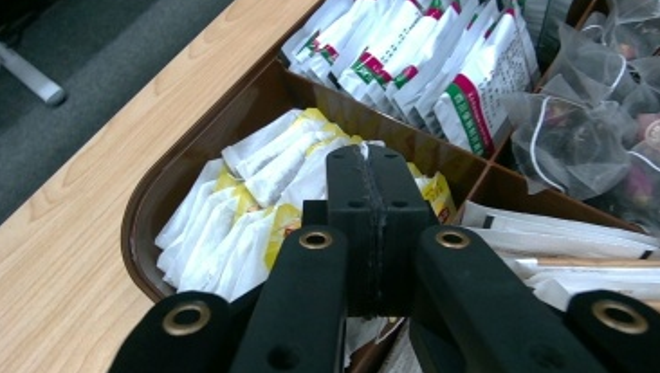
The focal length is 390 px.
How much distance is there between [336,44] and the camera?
0.689ft

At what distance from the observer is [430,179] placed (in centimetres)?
19.2

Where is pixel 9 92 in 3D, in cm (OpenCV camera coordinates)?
(-118.0, -34.6, 145.2)

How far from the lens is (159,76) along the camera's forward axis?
1.035 ft

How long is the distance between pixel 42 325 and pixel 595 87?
30.9cm

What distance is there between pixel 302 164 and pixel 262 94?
46mm

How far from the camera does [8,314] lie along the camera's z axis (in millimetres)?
234

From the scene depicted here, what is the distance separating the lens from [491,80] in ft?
0.578

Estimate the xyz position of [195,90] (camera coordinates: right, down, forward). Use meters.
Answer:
(-0.102, -0.073, 0.300)

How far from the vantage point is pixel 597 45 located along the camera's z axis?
17.7 cm

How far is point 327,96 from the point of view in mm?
209

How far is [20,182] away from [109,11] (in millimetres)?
802

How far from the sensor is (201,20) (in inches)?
57.50

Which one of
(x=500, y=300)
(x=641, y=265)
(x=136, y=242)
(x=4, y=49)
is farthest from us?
(x=4, y=49)

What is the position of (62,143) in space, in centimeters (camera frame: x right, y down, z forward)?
(-86.7, -14.0, 127.3)

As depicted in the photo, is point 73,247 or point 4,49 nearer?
point 73,247

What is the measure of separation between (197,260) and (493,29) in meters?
0.178

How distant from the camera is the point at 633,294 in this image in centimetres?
13.4

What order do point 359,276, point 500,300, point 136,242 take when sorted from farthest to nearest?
point 136,242 → point 359,276 → point 500,300

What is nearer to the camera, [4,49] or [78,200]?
[78,200]

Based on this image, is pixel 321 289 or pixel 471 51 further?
pixel 471 51

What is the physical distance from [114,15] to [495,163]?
1833mm

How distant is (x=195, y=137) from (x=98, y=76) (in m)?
1.479
